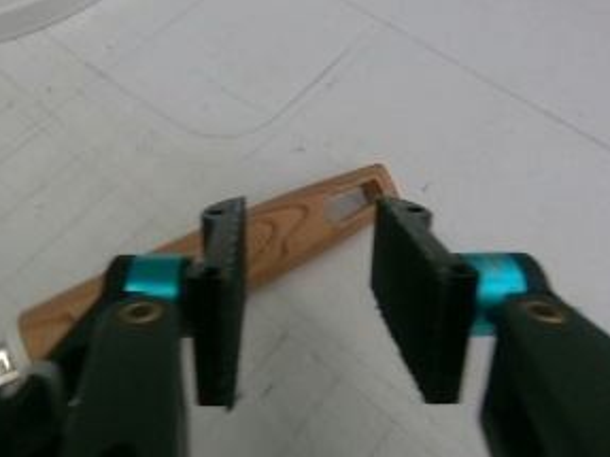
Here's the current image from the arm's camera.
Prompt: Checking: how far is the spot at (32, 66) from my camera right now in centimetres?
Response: 17.3 cm.

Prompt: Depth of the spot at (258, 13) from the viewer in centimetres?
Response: 19.6 cm.

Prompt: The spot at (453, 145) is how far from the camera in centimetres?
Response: 17.5 cm.

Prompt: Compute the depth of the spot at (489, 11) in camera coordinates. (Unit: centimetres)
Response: 20.9 cm.

